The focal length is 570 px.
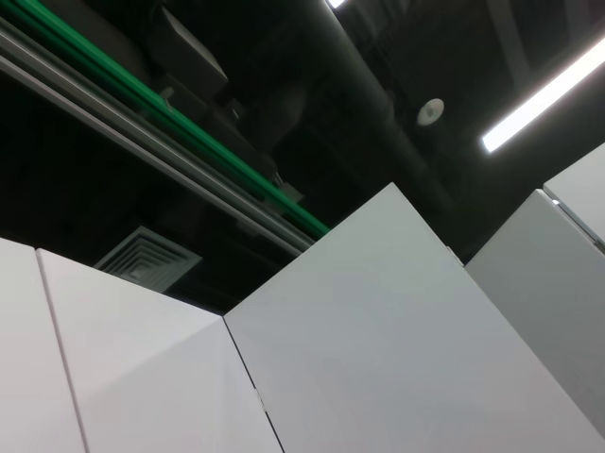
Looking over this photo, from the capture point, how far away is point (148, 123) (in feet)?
7.414

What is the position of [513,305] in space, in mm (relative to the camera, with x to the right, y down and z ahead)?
(540, 188, 1441)

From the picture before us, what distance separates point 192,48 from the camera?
224.0 centimetres

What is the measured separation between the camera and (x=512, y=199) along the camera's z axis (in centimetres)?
502.1

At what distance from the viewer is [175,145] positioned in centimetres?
238.7

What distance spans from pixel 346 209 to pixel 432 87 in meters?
1.078

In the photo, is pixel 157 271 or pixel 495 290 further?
pixel 157 271

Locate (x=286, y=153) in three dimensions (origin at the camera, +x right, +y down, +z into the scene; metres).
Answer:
(-0.060, -0.484, 3.619)

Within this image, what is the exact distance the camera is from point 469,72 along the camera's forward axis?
400.5 cm

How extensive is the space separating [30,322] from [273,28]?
2.313 metres

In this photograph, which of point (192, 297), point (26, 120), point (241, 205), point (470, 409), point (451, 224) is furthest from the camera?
point (451, 224)

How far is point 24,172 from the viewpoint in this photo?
2.402 m

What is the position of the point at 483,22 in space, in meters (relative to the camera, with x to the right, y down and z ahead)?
(1.169, -1.304, 3.634)

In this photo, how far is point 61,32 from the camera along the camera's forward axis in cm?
183.3

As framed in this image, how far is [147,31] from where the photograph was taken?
2238mm

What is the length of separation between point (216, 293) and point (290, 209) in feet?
2.953

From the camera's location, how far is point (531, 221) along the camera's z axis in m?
1.420

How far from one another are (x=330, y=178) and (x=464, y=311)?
3.201 metres

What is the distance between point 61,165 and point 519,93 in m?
3.409

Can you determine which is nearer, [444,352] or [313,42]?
[444,352]

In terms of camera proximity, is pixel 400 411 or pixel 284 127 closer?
pixel 400 411

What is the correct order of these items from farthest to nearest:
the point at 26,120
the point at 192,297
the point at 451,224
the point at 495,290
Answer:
the point at 451,224
the point at 192,297
the point at 26,120
the point at 495,290

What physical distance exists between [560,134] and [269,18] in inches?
129.33
